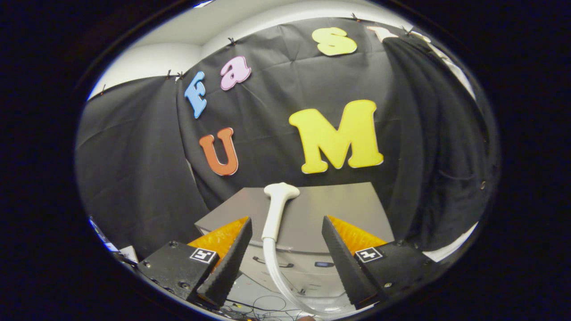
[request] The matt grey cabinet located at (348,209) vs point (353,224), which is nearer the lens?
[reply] point (353,224)
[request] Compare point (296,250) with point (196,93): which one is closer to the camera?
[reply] point (296,250)
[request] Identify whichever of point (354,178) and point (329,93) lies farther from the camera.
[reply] point (354,178)
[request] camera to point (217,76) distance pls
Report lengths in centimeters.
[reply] approximately 64.9 centimetres
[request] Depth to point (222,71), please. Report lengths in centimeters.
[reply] approximately 61.9 centimetres
